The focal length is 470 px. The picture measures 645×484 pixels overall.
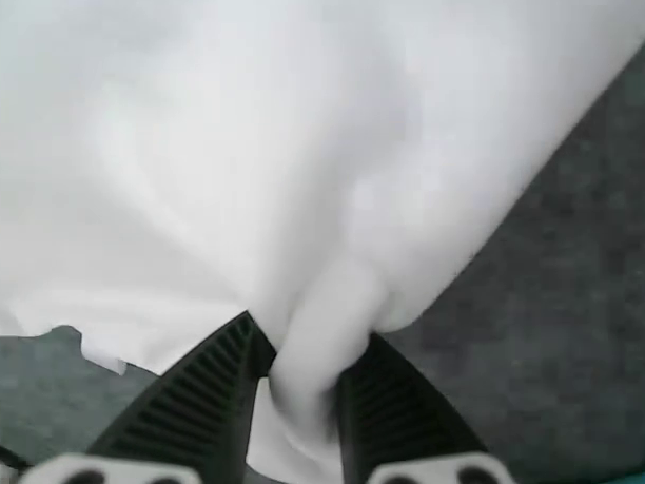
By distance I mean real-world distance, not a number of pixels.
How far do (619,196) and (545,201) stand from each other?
0.056 ft

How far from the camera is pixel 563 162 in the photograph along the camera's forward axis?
0.113 meters

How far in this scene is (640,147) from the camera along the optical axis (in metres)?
0.108

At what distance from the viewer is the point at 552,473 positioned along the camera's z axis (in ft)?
0.577

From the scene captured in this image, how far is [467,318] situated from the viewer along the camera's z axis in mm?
143

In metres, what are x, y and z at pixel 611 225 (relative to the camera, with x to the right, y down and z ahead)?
(0.074, -0.004, 0.120)

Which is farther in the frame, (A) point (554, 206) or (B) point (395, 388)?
(A) point (554, 206)

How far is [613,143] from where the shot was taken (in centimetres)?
10.9

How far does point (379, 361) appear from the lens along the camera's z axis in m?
0.109

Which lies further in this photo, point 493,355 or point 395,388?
point 493,355

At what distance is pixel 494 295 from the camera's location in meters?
0.137

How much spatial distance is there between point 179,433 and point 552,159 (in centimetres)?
10.1

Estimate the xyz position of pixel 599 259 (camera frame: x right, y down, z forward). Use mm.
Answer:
(74, 5, 126)

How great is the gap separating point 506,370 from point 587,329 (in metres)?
0.028

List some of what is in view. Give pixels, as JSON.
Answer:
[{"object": "white shirt", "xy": [249, 147]}]

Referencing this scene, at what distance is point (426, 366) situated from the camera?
15.7cm

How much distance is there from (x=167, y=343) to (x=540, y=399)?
0.407 feet
